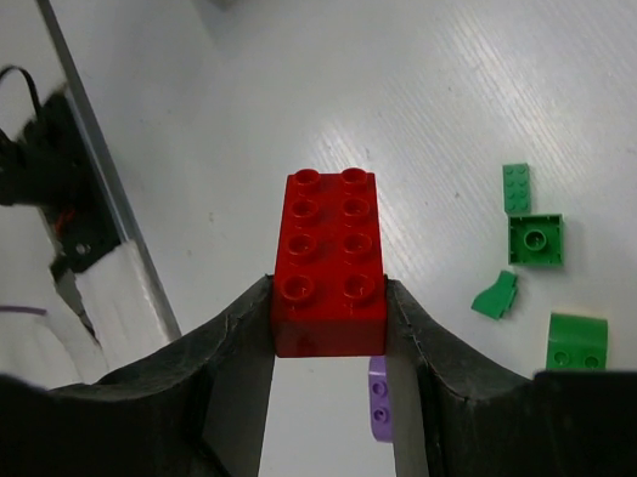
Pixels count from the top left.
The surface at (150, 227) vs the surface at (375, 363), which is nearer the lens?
the surface at (375, 363)
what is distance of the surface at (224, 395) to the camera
8.7 centimetres
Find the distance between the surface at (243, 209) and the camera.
42.4 centimetres
